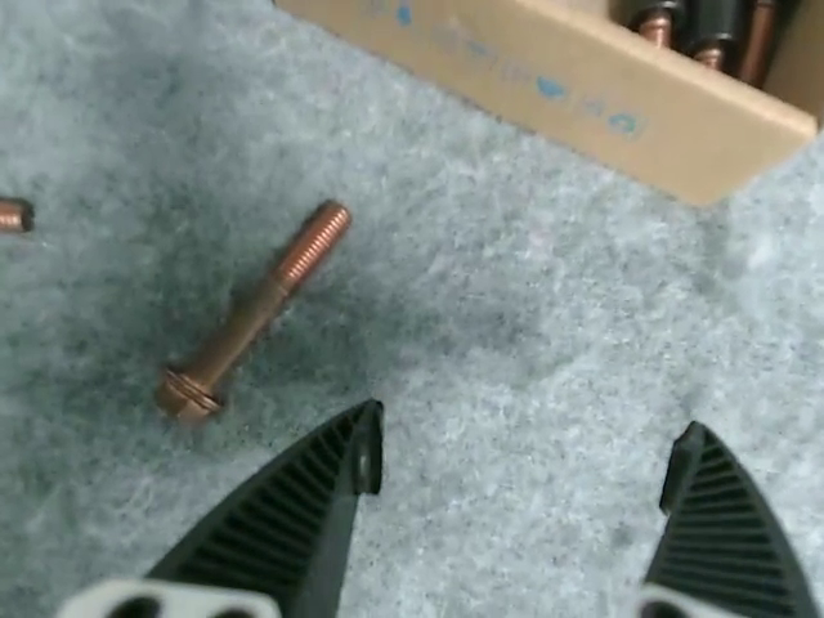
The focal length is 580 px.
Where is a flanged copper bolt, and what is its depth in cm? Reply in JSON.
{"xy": [187, 393], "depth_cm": 15.4}
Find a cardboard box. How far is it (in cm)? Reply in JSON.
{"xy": [547, 65], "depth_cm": 15.2}
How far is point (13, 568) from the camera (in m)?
0.153
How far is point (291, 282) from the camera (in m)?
0.165
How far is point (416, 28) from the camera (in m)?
0.163
